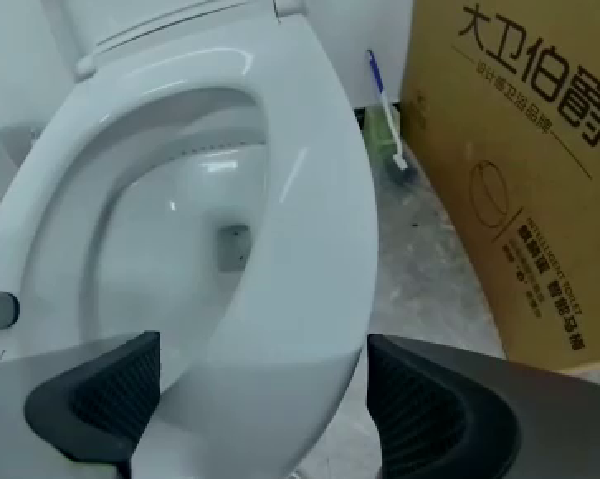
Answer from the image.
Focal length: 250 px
- Depth check: which is nearer the camera, pixel <486, 152> or pixel <409, 18>?
- Measured from the camera, the closer of pixel <486, 152> and pixel <409, 18> is pixel <486, 152>.
- Depth check: which is nearer the camera, pixel <147, 192> or pixel <453, 91>?
- Measured from the camera, the closer of pixel <147, 192> and pixel <453, 91> is pixel <147, 192>.
- Depth check: which is nearer the camera, pixel <177, 40> or pixel <483, 139>?
- Measured from the camera, the closer of pixel <177, 40> and pixel <483, 139> is pixel <177, 40>.
